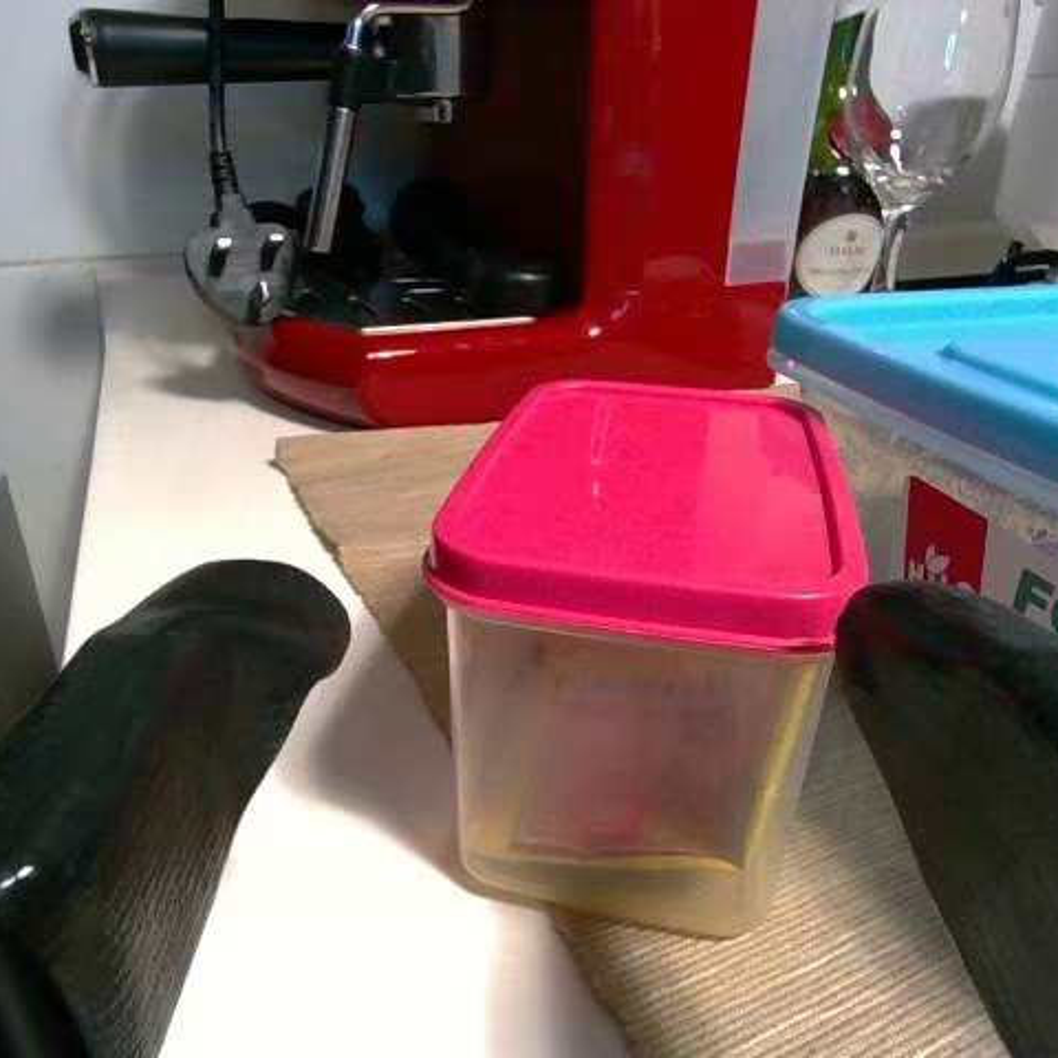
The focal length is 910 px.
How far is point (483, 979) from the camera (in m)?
0.143
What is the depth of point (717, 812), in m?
0.137
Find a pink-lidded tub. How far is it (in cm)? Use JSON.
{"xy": [644, 642], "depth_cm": 12.3}
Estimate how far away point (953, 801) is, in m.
0.081
